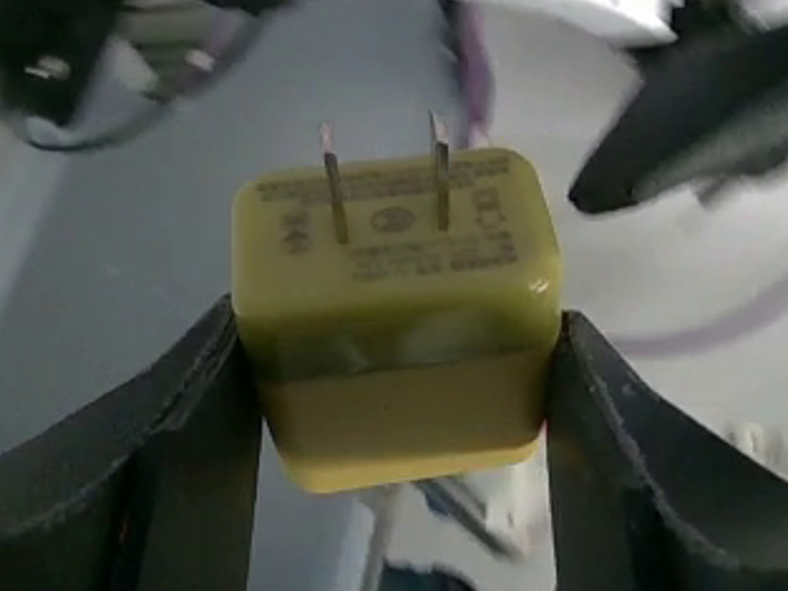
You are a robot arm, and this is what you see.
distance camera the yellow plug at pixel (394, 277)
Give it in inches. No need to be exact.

5 in.

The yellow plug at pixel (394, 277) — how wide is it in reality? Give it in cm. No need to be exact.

roughly 4 cm

